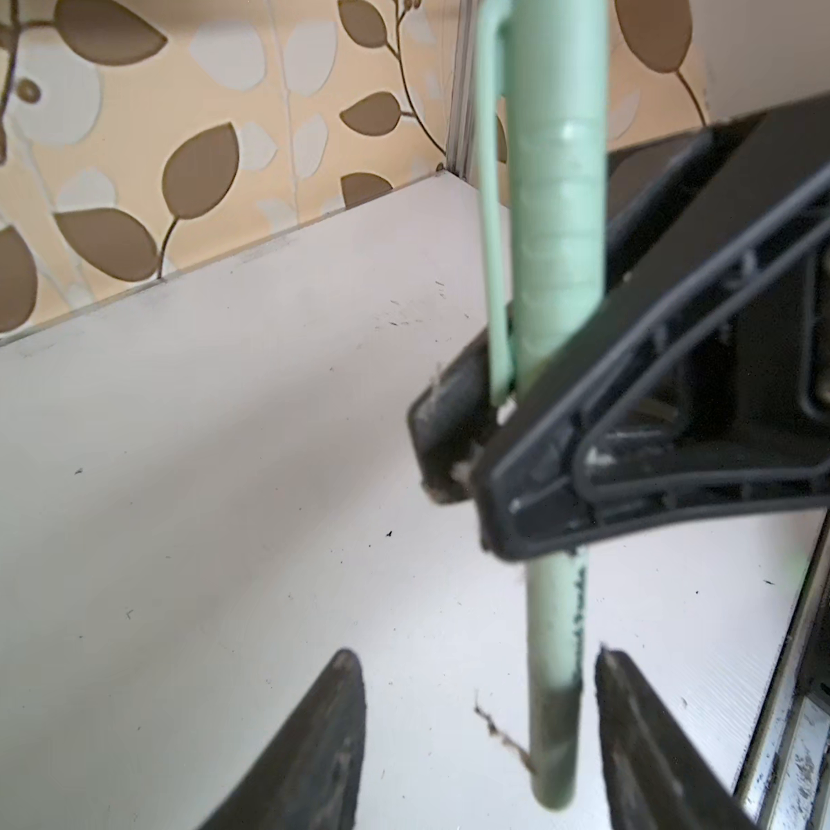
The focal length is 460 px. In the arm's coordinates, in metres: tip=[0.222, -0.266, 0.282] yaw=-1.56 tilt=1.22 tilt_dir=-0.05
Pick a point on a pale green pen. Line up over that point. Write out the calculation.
Pale green pen: at (553, 681)
Spot straight below the gripper: (483, 675)
Error right in the image ~ 0.012 m
Error up in the image ~ -0.004 m
Image right, in the arm's axes = (cos(yaw), sin(yaw)) = (cos(-1.56), sin(-1.56)) = (0.011, -1.000)
Image up, in the arm's axes = (-sin(yaw), cos(yaw)) = (1.000, 0.011)
Move = error right * image right + error up * image up = 0.012 * (0.011, -1.000) + (-0.004) * (1.000, 0.011) = (-0.004, -0.012) m
New position = tip + move = (0.222, -0.266) + (-0.004, -0.012) = (0.218, -0.278) m
Distance to move = sqrt((-0.004)**2 + (-0.012)**2) = 0.013 m
Lined up before moving (within 0.02 m)? 0.013 < 0.02, so yes
